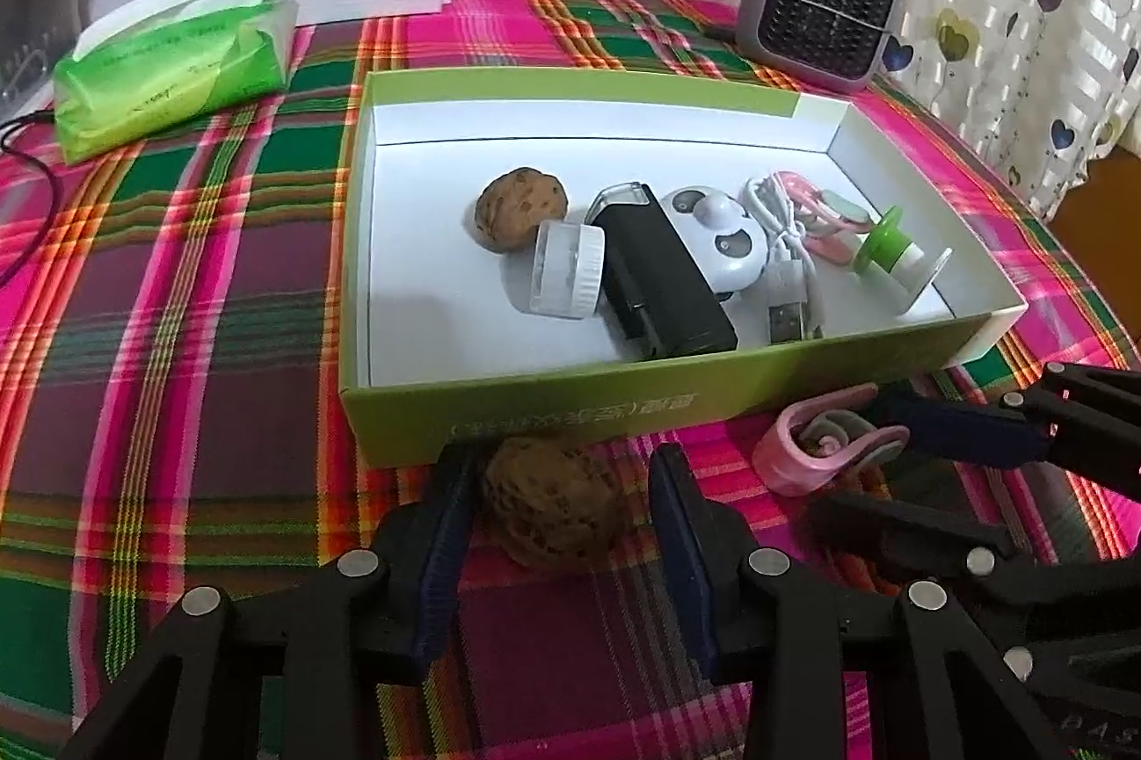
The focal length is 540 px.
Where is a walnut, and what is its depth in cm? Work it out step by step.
Pixel: (526, 198)
Edges: (480, 234), (556, 178)
Span in pixels = sqrt((556 - 480)^2 + (234 - 178)^2) = 94 px
Real span ≈ 3.0 cm
Distance = focal length * real span / span in pixels = 540 * 3.0 / 94 = 17.2 cm
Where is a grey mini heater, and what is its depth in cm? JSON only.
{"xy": [818, 3], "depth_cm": 30.7}
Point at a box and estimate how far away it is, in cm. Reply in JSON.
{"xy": [442, 360], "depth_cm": 14.8}
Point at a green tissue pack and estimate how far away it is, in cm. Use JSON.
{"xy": [155, 78], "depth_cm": 19.4}
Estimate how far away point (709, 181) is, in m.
0.227
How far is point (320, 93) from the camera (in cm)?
24.1
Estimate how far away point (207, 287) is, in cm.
15.3
